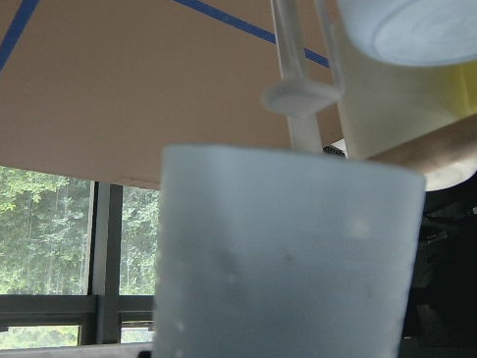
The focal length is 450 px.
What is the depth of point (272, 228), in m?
0.093
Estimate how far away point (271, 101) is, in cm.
14.8
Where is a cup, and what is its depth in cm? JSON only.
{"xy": [289, 247], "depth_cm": 9.3}
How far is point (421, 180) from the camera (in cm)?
11.0
